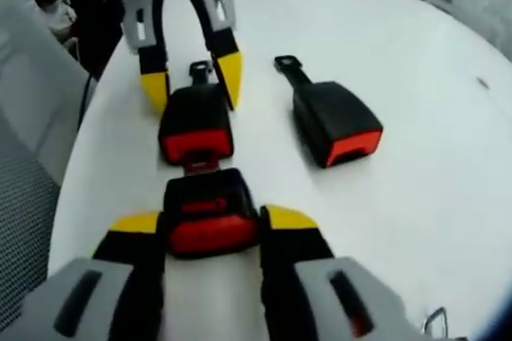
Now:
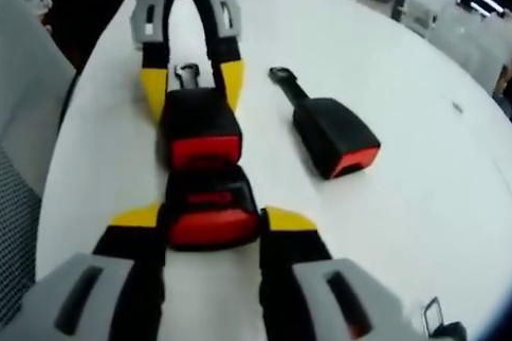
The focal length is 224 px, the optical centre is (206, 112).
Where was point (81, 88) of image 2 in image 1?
[100, 95]
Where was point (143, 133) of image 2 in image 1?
[150, 136]
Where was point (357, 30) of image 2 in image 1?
[374, 10]
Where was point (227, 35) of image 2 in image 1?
[222, 28]
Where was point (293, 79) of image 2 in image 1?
[297, 66]
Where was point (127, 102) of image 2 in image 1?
[138, 103]
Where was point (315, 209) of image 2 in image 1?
[309, 199]
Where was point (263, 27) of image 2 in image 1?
[275, 17]
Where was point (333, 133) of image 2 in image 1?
[327, 119]
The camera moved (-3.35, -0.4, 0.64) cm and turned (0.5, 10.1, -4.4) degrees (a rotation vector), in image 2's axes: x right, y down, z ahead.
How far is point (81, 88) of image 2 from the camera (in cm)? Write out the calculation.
Match in image 1: (100, 95)
Lens distortion: too large to triangulate
Depth ~ 22.9 cm
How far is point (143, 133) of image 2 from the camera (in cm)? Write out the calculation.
Match in image 1: (150, 136)
Lens distortion: small
Corrected for the turn = (150, 136) rotated by (-0.5, -10.1, 4.4) degrees = (104, 133)
Disparity in x = 104 - 143 = -39 px
Pixels from centre = 104 - 206 = -102 px
Depth = (focal length * move right - pixels from centre * move ahead) / disparity = (224 * (-3.35) - (-102) * 0.64) / (-39) = (-750.4 - (-65.28)) / (-39) = -685.12 / (-39) = 17.6 cm
